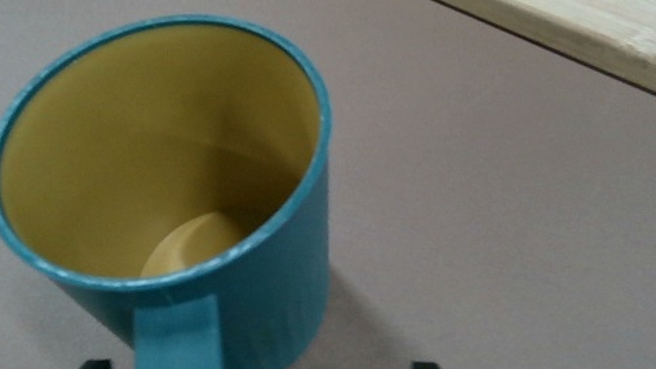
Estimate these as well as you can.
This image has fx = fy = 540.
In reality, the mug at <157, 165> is 6.5 centimetres wide.
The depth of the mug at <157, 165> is 18.7 centimetres.
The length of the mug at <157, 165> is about 11.4 centimetres.
